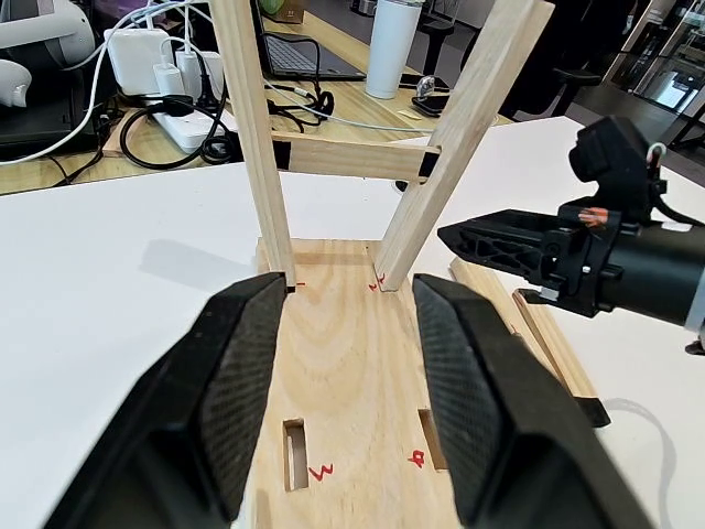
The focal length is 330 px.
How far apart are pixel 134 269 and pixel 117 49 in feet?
1.120

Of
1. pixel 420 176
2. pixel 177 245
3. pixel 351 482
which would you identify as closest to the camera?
pixel 351 482

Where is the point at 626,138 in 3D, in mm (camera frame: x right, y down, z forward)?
(139, -68, 168)

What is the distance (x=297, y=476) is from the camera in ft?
0.610

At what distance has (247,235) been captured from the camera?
1.134 feet

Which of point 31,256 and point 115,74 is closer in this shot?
point 31,256

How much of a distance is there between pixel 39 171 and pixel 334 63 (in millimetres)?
680

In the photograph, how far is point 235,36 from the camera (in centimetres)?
17.4

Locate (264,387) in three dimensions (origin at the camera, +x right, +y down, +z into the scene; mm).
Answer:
(-21, 28, 83)

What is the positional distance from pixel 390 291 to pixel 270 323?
8.41 inches

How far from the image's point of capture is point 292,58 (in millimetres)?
764

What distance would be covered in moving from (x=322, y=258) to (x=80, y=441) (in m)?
0.206

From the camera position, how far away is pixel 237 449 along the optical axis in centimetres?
6.7

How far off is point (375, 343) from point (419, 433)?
0.068 metres

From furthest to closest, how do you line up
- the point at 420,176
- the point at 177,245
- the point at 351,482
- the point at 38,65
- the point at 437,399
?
the point at 38,65, the point at 177,245, the point at 420,176, the point at 351,482, the point at 437,399

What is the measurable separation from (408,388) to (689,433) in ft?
0.840

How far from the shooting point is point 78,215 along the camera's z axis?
0.321 m

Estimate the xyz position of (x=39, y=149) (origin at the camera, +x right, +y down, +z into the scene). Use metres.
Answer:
(-0.354, -0.141, 0.376)

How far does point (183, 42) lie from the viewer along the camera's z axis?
0.445 meters

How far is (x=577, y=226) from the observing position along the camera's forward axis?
0.626 feet

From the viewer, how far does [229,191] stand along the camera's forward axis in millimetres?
392

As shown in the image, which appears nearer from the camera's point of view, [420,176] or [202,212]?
[420,176]

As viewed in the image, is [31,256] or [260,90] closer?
[260,90]
